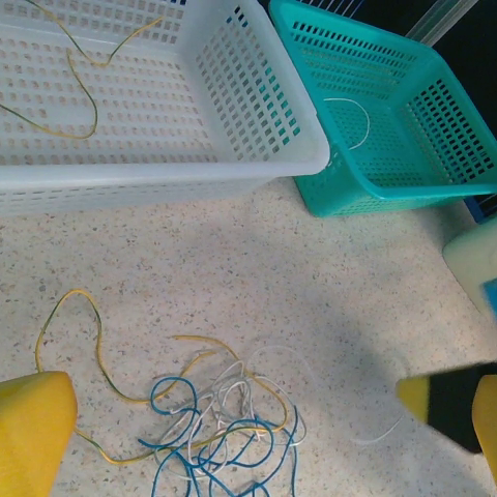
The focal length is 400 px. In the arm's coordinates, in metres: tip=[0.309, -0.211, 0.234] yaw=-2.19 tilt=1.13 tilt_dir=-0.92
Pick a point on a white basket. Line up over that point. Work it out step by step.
White basket: pixel (208, 113)
Where the gripper would land: (88, 461)
Error right in the picture ≈ 0.041 m
Error up in the picture ≈ 0.337 m
Picture right, in the arm's axes = (cos(yaw), sin(yaw)) = (cos(-2.19), sin(-2.19)) = (-0.580, -0.814)
Picture up, in the arm's axes = (-sin(yaw), cos(yaw)) = (0.814, -0.580)
Move = error right × picture right + error up × picture up = 0.041 × (-0.580, -0.814) + 0.337 × (0.814, -0.580) = (0.251, -0.229) m
Target = tip + move = (0.309, -0.211) + (0.251, -0.229) = (0.560, -0.440) m
Distance to move = √(0.251² + (-0.229)²) = 0.340 m
Lined up before moving (within 0.02 m)? 0.340 ≥ 0.02, so no
